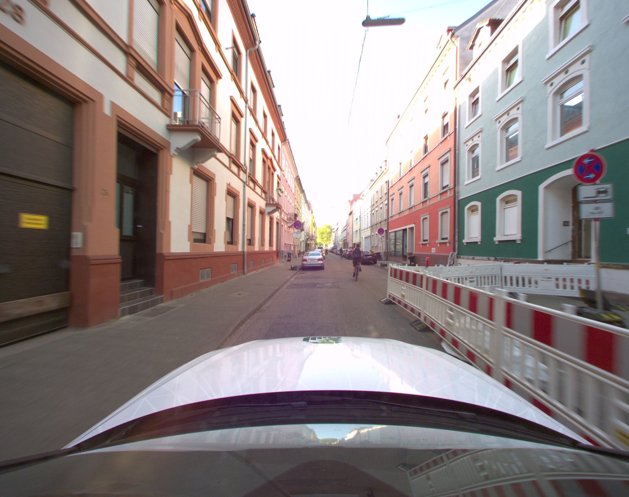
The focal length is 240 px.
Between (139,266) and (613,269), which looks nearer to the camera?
(139,266)

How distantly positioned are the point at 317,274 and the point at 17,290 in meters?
11.7

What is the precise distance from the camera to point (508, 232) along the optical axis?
10.3 m

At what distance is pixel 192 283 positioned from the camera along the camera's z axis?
708 centimetres

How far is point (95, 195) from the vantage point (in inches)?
161

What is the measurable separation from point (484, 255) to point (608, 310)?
6044mm

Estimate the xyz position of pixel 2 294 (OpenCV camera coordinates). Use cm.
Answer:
(-417, 62, 310)

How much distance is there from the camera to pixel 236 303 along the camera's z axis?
20.4 feet

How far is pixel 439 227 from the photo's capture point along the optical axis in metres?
16.0

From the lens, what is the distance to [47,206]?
3.60 meters

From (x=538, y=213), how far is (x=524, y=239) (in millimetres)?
1087

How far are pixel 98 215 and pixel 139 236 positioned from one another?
1.83 m

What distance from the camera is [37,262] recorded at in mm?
3485

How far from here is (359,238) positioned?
49.5 meters

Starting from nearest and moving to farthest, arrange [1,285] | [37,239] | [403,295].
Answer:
1. [1,285]
2. [37,239]
3. [403,295]

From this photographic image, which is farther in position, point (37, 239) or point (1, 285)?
point (37, 239)

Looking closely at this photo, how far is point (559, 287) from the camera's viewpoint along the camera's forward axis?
278 inches

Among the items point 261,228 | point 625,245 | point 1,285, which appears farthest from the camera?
point 261,228

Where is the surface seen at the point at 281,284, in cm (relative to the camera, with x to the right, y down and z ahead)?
(-154, 151, 972)

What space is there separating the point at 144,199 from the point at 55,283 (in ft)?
9.20

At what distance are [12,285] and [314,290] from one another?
679cm

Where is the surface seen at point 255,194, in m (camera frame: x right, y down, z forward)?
(-3.75, -3.03, 13.84)

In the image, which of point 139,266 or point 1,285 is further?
point 139,266
